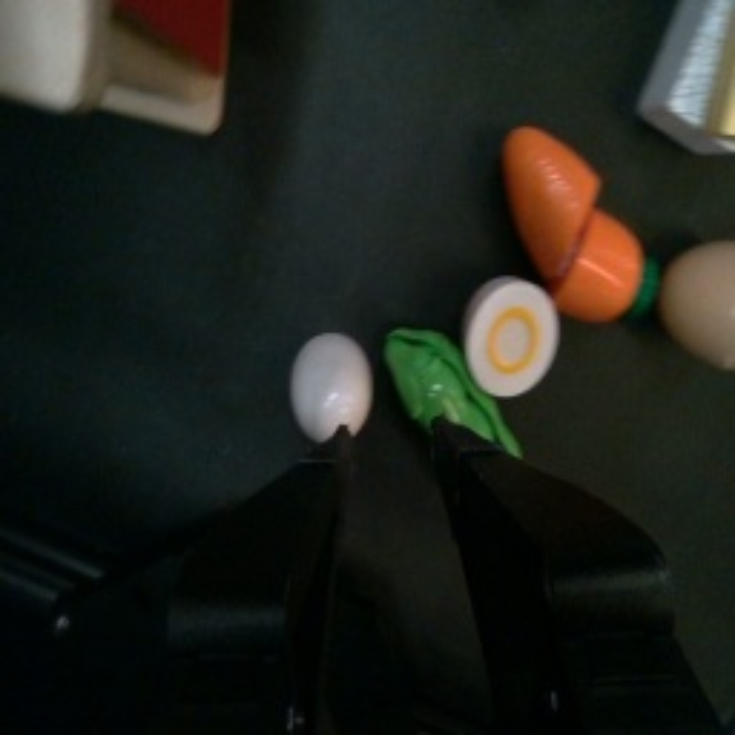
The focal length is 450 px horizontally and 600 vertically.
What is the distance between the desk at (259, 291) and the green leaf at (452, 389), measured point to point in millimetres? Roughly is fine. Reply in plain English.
Around 94 mm.

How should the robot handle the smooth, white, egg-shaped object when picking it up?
It should centre the jaws around the object and close them gently, so that the smooth, rounded surface does not slip away.

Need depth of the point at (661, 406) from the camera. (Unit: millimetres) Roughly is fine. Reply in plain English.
The point at (661, 406) sits about 238 mm away.

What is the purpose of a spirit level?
A spirit level is used to check whether a surface is perfectly horizontal or vertical.

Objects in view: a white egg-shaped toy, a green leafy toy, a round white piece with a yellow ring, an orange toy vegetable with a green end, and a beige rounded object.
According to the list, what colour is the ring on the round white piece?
Yellow

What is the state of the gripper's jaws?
The gripper's jaws are slightly open, with a gap between their tips.

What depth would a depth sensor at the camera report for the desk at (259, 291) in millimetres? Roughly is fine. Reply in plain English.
It's 209 mm away.

